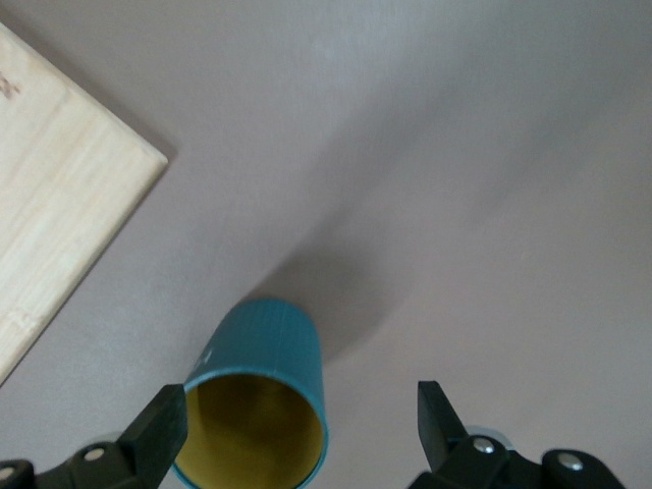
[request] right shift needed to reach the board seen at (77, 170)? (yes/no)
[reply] No
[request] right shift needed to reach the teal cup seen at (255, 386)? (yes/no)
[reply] No
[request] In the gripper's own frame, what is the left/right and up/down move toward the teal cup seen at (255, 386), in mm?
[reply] Go 41 millimeters left and 56 millimeters down.
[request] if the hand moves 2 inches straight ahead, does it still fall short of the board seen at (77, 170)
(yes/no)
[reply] Yes
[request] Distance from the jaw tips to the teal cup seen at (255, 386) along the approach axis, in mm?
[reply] Estimated 116 millimeters.
